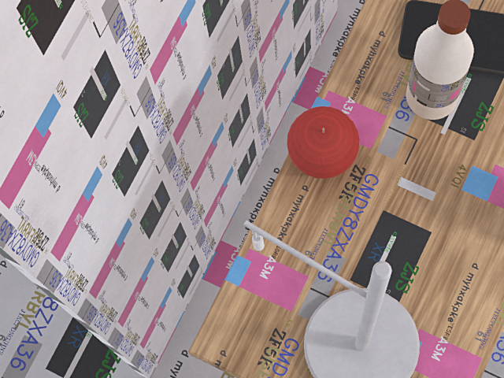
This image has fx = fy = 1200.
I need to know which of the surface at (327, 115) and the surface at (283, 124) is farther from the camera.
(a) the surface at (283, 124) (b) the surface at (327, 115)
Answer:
a
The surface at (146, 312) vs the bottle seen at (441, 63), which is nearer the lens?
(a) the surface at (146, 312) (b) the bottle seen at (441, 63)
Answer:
b
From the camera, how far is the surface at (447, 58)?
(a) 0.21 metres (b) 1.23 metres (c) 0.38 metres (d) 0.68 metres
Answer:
b
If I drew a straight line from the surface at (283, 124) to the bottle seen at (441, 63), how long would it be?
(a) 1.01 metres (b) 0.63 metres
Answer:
a
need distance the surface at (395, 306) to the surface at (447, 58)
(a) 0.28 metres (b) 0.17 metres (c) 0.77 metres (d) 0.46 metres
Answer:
a
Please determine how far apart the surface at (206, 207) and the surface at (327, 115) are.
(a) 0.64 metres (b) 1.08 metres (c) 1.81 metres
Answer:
a
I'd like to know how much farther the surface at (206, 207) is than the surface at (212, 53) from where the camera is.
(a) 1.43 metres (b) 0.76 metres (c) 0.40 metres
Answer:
c
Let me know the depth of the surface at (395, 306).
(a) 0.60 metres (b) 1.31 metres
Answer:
b
